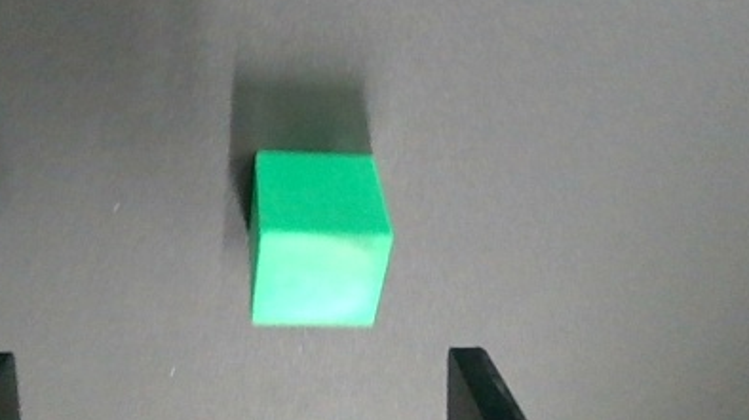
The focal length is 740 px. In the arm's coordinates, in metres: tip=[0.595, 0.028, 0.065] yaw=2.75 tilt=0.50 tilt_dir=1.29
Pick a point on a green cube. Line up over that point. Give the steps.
Green cube: pixel (318, 236)
Going straight down, the gripper lands at: (231, 198)
Gap right in the image ≈ 0.023 m
Gap up in the image ≈ 0.013 m (measured in the arm's xy plane; from this camera angle, the point appears below the landing spot)
Image right, in the arm's axes = (cos(yaw), sin(yaw)) = (cos(2.75), sin(2.75)) = (-0.924, 0.382)
Image up, in the arm's axes = (-sin(yaw), cos(yaw)) = (-0.382, -0.924)
Move = gap right × image right + gap up × image up = 0.023 × (-0.924, 0.382) + 0.013 × (-0.382, -0.924) = (-0.026, -0.003) m
Goal = tip + move = (0.595, 0.028) + (-0.026, -0.003) = (0.569, 0.025) m
Distance to move = √((-0.026)² + (-0.003)²) = 0.026 m
Lined up to begin with (within 0.02 m)? 0.026 ≥ 0.02, so no
